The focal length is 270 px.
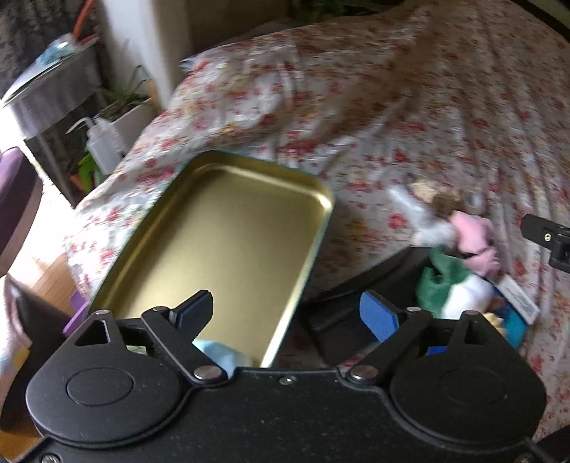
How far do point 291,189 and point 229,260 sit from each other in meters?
0.122

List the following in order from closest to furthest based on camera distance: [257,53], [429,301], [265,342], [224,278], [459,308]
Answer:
[459,308], [429,301], [265,342], [224,278], [257,53]

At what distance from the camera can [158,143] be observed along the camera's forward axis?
0.397 meters

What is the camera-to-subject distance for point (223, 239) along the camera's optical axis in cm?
31.2

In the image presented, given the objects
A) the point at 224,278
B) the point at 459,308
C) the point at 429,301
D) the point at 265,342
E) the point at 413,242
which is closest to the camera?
the point at 459,308

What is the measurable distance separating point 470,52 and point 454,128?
397 millimetres

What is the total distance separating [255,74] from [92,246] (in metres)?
0.354

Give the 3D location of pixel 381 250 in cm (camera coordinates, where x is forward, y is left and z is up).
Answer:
(31.9, -11.7, -2.3)

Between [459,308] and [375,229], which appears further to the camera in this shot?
[375,229]

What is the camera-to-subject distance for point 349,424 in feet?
0.142

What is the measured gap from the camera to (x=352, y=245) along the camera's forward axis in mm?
321

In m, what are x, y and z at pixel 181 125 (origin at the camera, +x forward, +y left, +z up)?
(0.383, 0.173, 0.173)

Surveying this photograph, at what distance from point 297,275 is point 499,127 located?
0.567 metres

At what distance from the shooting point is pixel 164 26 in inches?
13.23

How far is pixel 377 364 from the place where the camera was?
0.204 ft

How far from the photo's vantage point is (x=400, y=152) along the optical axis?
0.375 meters

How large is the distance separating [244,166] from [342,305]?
0.226 m

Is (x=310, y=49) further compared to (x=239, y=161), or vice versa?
(x=310, y=49)

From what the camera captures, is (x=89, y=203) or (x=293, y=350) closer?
(x=293, y=350)

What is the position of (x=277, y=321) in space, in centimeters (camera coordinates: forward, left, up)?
(26.3, 1.0, -9.1)

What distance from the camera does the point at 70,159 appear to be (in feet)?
2.514

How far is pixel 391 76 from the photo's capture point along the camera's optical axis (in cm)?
42.0

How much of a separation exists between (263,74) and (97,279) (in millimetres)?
380
